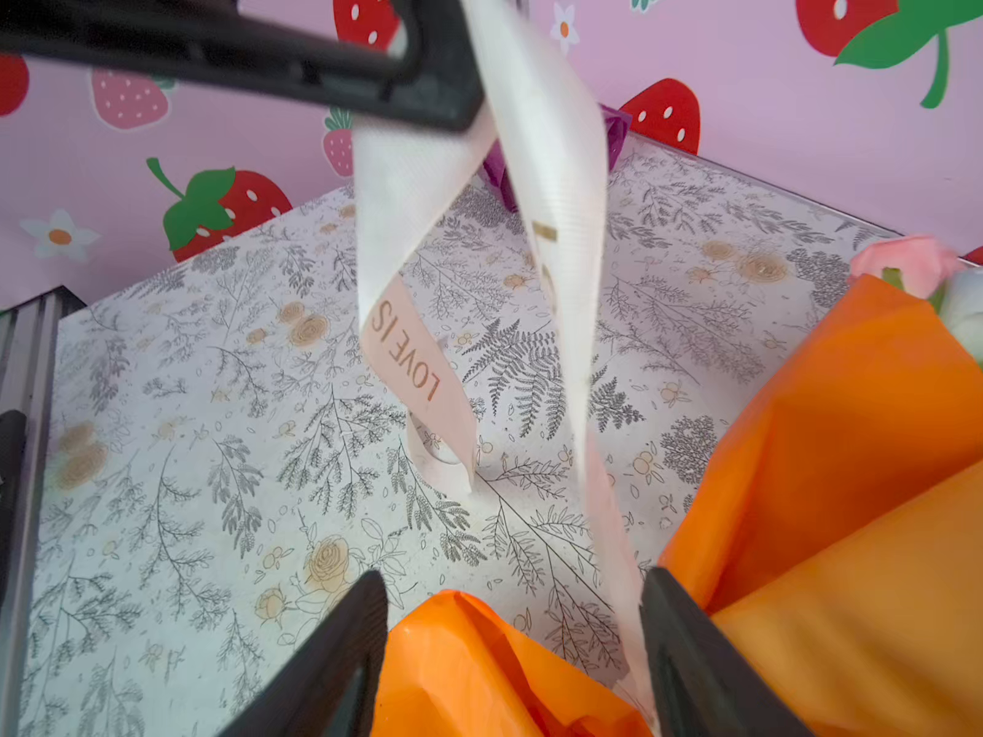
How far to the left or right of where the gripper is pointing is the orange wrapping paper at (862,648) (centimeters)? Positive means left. -11.4
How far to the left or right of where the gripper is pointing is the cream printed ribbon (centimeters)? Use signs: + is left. 1.8
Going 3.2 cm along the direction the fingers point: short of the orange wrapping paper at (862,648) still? nope
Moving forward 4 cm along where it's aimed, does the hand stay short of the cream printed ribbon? nope
